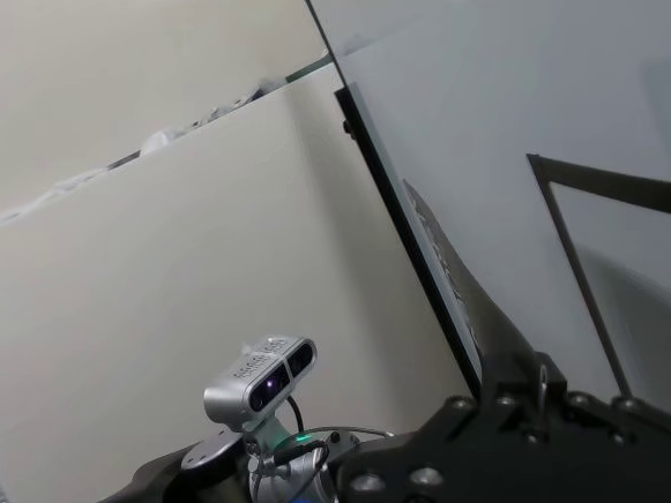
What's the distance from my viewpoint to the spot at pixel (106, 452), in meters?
1.11 m

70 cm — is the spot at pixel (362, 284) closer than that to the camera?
no

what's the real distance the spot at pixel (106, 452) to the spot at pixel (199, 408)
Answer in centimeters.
16 cm

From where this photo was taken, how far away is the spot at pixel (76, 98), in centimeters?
118 cm

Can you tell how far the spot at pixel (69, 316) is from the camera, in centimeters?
109 cm

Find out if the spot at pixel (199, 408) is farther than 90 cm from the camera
yes

